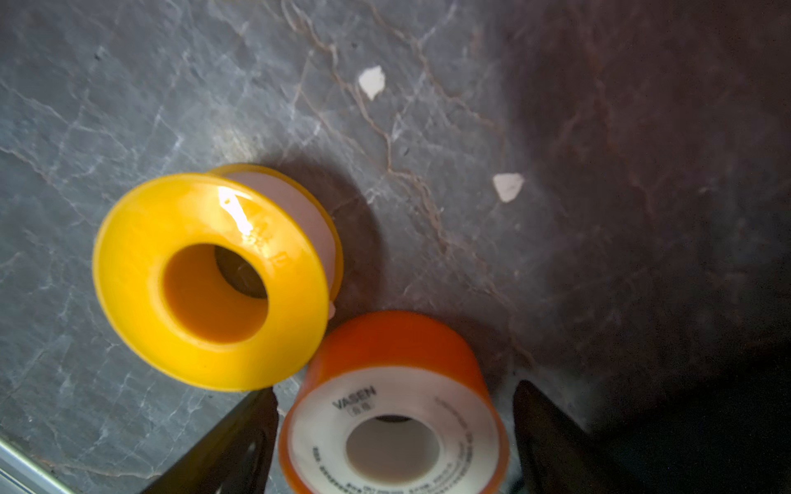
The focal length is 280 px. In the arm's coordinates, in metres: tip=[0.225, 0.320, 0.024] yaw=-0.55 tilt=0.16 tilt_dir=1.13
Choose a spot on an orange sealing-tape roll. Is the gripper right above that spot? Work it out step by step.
Orange sealing-tape roll: pixel (424, 414)
Where the gripper would land: (392, 371)
Error right in the picture: about 0.010 m
Error up in the picture: about 0.006 m, ignoring height (the point only appears below the landing spot because of the viewpoint)
Picture right, in the arm's axes = (cos(yaw), sin(yaw)) = (cos(-0.55), sin(-0.55)) = (0.853, -0.523)
Picture up, in the arm's axes = (-sin(yaw), cos(yaw)) = (0.523, 0.853)
Move = error right * picture right + error up * picture up = 0.010 * (0.853, -0.523) + 0.006 * (0.523, 0.853) = (0.012, 0.000) m
Target = tip + move = (0.225, 0.320) + (0.012, 0.000) = (0.237, 0.320) m
Length of the move = sqrt(0.012^2 + 0.000^2) = 0.012 m
Lined up (within 0.02 m)? 0.012 < 0.02, so yes
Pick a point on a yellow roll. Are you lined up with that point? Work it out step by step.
Yellow roll: pixel (226, 340)
Where the gripper would land: (392, 371)
Error right in the picture: about -0.045 m
Error up in the picture: about 0.030 m
Picture right, in the arm's axes = (cos(yaw), sin(yaw)) = (cos(-0.55), sin(-0.55)) = (0.853, -0.523)
Picture up, in the arm's axes = (-sin(yaw), cos(yaw)) = (0.523, 0.853)
Move = error right * picture right + error up * picture up = -0.045 * (0.853, -0.523) + 0.030 * (0.523, 0.853) = (-0.023, 0.049) m
Target = tip + move = (0.225, 0.320) + (-0.023, 0.049) = (0.202, 0.369) m
Length of the move = sqrt((-0.023)^2 + 0.049^2) = 0.054 m
Lined up (within 0.02 m)? 0.054 >= 0.02, so no
